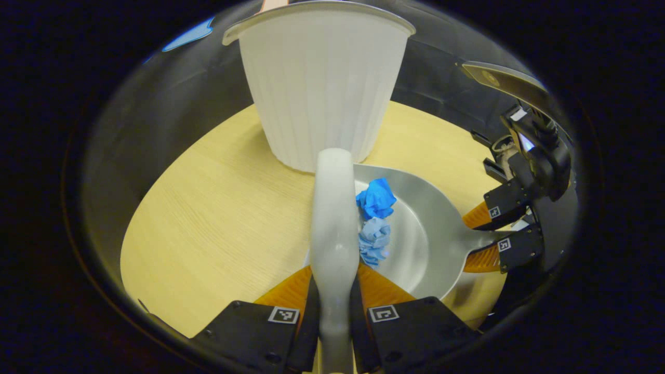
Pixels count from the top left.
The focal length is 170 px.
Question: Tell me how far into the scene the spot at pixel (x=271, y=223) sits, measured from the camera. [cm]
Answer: The camera is 26.2 centimetres from the spot at pixel (x=271, y=223).

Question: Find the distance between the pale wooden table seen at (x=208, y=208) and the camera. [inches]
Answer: It's roughly 10.5 inches from the lens.

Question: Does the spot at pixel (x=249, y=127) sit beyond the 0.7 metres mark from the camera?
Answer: No.

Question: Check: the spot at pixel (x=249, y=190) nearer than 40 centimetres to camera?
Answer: Yes.

